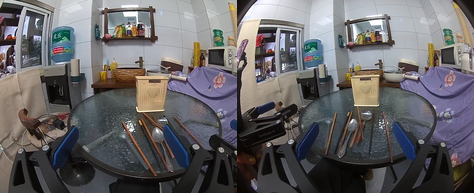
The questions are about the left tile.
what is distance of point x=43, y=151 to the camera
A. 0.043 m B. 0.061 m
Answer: B
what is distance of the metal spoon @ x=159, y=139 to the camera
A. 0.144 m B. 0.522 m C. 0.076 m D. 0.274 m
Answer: D
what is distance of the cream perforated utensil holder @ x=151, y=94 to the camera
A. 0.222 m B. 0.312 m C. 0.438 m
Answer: C
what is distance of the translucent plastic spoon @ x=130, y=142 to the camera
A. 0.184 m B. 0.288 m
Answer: B
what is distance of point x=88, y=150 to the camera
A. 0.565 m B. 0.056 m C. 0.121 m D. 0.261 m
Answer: D
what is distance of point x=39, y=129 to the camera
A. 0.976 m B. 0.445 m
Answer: B
